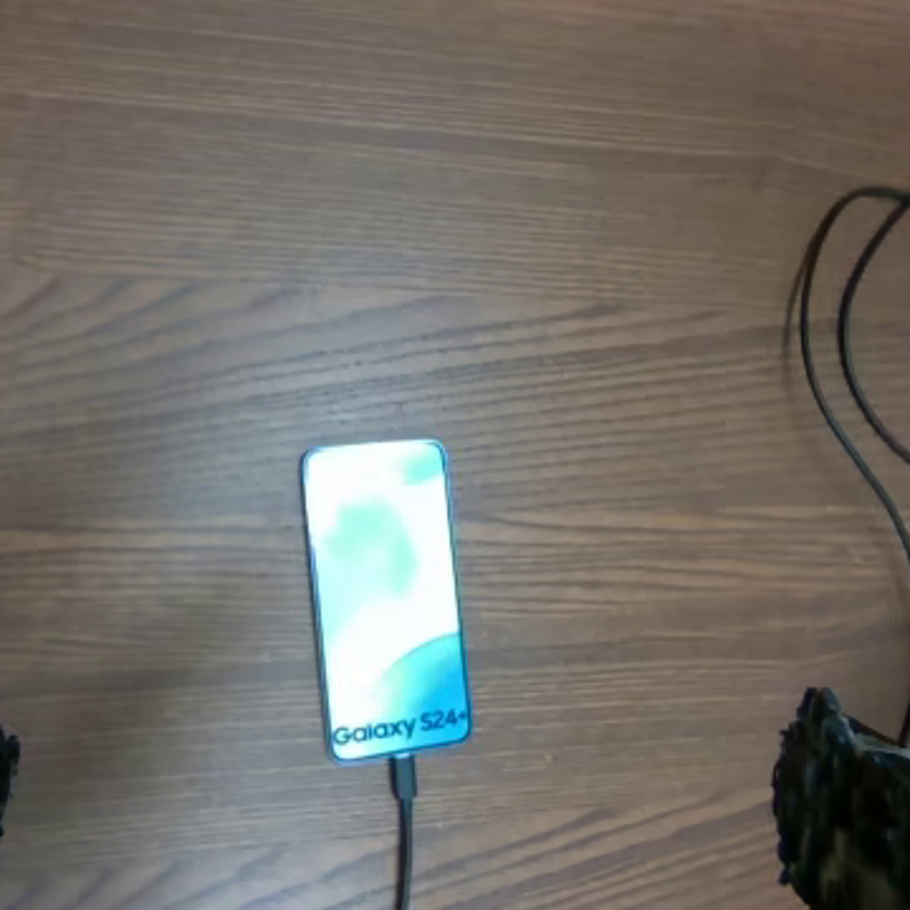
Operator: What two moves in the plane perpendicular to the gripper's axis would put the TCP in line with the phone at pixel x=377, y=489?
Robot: 0.014 m to the left, then 0.129 m down
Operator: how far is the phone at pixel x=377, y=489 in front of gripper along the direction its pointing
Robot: 0.303 m
